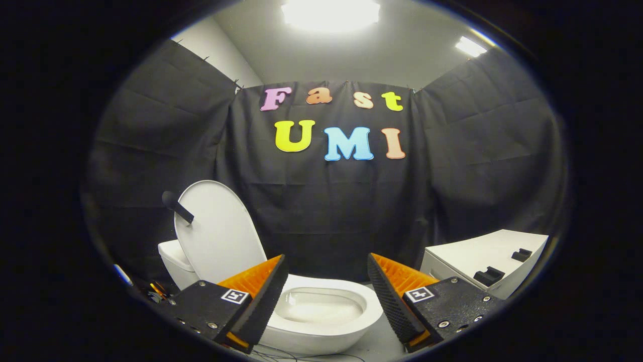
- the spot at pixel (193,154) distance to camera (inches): 33.4
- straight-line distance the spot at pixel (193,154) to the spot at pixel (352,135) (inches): 46.6
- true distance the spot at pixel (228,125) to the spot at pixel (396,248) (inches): 69.3
